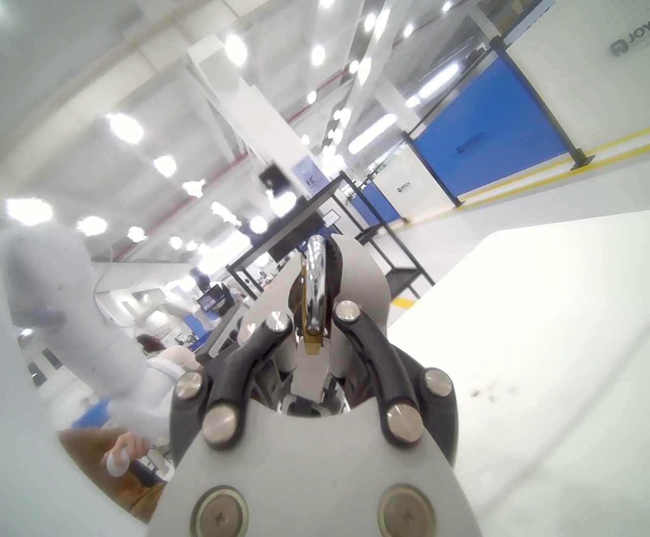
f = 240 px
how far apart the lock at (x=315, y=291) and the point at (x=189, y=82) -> 403 cm
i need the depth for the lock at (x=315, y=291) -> 11 cm
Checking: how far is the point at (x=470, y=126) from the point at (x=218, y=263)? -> 531 cm
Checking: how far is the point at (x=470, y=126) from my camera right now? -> 236 cm
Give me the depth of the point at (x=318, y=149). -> 590 cm
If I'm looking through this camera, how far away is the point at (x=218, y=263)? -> 568 cm
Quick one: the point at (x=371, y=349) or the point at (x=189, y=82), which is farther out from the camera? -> The point at (x=189, y=82)
